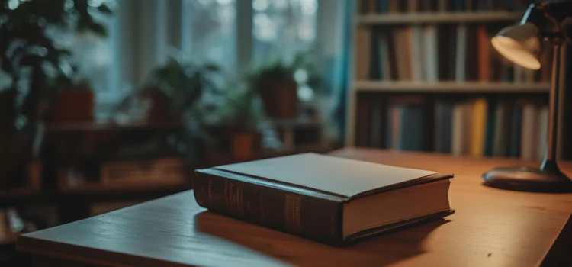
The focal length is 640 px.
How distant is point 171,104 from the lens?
2.61m

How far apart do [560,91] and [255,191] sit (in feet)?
2.06

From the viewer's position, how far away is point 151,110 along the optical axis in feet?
8.70

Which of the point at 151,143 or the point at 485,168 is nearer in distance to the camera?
the point at 485,168

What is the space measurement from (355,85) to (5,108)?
1.35 meters

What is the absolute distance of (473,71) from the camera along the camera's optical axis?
258cm

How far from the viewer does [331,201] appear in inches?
27.6

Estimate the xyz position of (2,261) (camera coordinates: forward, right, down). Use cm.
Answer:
(211, -93, 42)

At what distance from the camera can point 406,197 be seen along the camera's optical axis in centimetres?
80

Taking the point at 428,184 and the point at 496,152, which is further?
the point at 496,152

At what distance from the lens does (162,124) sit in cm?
262

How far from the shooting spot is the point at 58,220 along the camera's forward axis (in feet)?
8.38

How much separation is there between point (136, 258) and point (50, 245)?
0.12m

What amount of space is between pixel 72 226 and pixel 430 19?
208 cm

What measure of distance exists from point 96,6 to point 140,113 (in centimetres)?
73

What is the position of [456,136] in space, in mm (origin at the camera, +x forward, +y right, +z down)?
(2584, 685, 14)

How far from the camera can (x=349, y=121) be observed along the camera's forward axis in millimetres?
2729

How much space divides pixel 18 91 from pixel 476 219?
1.77 meters

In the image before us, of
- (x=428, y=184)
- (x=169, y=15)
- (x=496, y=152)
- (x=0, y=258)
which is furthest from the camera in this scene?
(x=169, y=15)

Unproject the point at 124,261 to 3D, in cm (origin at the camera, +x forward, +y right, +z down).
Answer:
(66, -17, 13)

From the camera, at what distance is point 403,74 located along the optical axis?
265 cm

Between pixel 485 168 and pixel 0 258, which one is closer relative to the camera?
pixel 485 168

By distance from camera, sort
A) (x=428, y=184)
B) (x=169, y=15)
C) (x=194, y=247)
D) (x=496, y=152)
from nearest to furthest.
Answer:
(x=194, y=247), (x=428, y=184), (x=496, y=152), (x=169, y=15)
